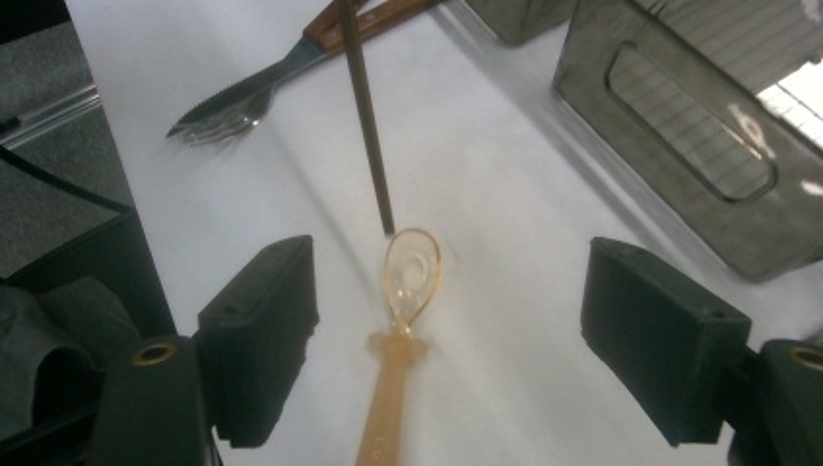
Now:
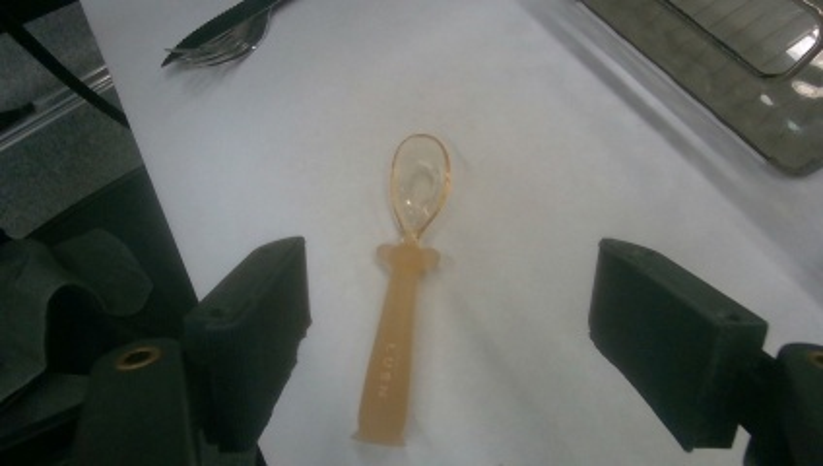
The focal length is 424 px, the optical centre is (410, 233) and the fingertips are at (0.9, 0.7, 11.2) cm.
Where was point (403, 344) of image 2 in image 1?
[391, 436]
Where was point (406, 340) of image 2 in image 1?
[395, 431]
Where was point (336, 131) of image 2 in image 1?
[333, 214]
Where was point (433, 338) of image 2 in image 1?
[420, 427]
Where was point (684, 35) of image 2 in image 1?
[654, 147]
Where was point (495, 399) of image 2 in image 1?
out of view
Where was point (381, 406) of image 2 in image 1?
out of view
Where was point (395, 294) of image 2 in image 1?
[384, 383]
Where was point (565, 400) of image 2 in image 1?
out of view
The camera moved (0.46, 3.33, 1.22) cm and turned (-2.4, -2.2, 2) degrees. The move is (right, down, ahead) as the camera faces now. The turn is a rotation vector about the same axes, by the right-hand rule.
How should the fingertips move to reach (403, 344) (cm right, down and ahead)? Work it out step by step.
Match in image 1: (391, 436)
Lens distortion: small
With the camera's turn undone = (391, 436) rotated by (2.4, 2.2, -2) degrees = (414, 415)
Parallax in y = 415 - 344 = 71 px
Pixels from centre = 415 - 233 = 182 px
Depth = (focal length * move down - pixels from centre * move ahead) / parallax = (424 * 3.33 - 182 * 1.22) / 71 = (1411.92 - 222.04) / 71 = 1189.88 / 71 = 16.8 cm
Right of the camera = (x - centre x) * depth / focal length = (403 - 410) * 16.8 / 424 = -0.3 cm
Down from the camera = (y - centre y) * depth / focal length = (344 - 233) * 16.8 / 424 = 4.4 cm
Offset = (right, down, depth) - fingertips = (-0.3, 4.4, 16.8) - (0.9, 0.7, 11.2) = (-1.2, 3.7, 5.6) cm
Would the fingertips close on that exact spot? no
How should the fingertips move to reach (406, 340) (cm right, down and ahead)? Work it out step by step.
Match in image 1: (395, 431)
Lens distortion: small
With the camera's turn undone = (395, 431) rotated by (2.4, 2.2, -2) degrees = (418, 410)
Parallax in y = 410 - 340 = 70 px
Pixels from centre = 410 - 233 = 177 px
Depth = (focal length * move down - pixels from centre * move ahead) / parallax = (424 * 3.33 - 177 * 1.22) / 70 = (1411.92 - 215.94) / 70 = 1195.98 / 70 = 17.1 cm
Right of the camera = (x - centre x) * depth / focal length = (406 - 410) * 17.1 / 424 = -0.2 cm
Down from the camera = (y - centre y) * depth / focal length = (340 - 233) * 17.1 / 424 = 4.3 cm
Offset = (right, down, depth) - fingertips = (-0.2, 4.3, 17.1) - (0.9, 0.7, 11.2) = (-1.1, 3.6, 5.9) cm
Would the fingertips close on that exact spot? no
